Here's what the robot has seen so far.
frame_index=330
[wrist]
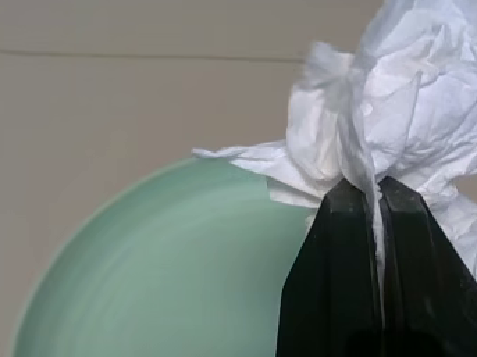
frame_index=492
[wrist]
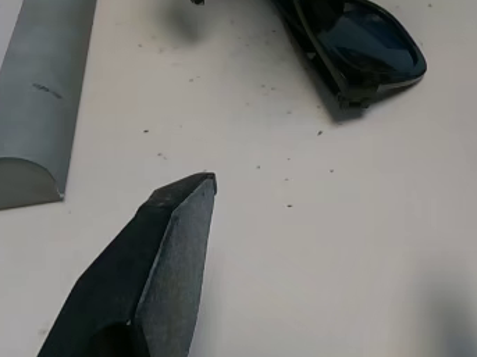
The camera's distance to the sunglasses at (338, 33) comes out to 20.8 cm.
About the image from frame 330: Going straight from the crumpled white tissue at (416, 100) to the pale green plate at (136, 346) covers 16.3 cm.
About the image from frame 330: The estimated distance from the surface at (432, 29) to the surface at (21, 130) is 28.1 cm.
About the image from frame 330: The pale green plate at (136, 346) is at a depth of 23.1 cm.
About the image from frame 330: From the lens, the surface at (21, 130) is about 34.6 cm away.
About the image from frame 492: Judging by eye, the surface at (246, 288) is 16.7 cm from the camera.
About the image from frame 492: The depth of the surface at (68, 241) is 18.8 cm.
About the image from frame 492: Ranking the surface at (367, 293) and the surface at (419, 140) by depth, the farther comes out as the surface at (419, 140).
